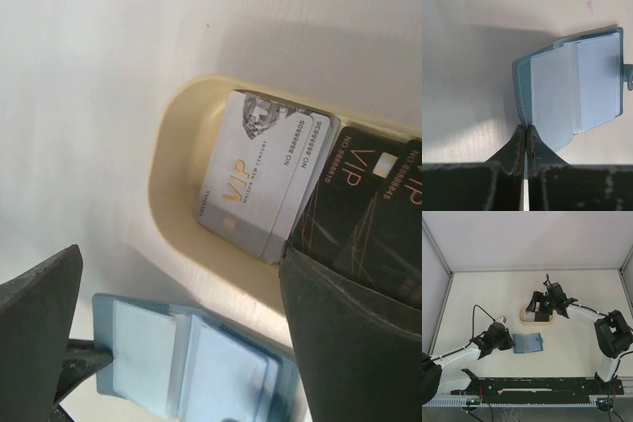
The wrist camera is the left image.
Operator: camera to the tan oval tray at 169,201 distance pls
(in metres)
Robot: 0.237 m
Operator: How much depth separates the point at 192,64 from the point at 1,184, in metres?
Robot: 0.170 m
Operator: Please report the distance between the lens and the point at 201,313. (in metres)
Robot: 0.272 m
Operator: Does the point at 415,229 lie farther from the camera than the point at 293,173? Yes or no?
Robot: no
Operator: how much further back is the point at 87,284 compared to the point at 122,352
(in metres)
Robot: 0.052 m
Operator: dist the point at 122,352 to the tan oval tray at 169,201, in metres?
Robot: 0.138 m
